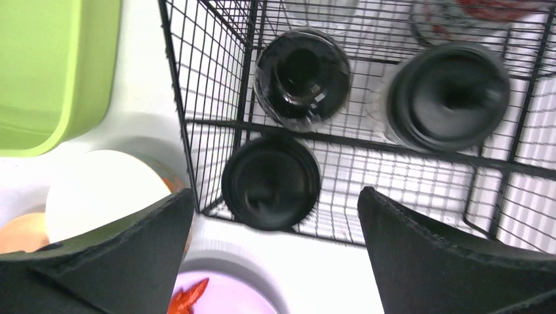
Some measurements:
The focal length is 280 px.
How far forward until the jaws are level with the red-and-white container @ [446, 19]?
Around 10.4 cm to go.

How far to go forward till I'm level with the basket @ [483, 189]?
8.0 cm or so.

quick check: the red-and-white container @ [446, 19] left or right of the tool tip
Right for the red-and-white container @ [446, 19].

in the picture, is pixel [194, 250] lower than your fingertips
Yes.

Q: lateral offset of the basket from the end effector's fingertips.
Should be 21.3 cm to the right.

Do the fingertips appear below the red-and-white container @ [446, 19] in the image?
Yes.

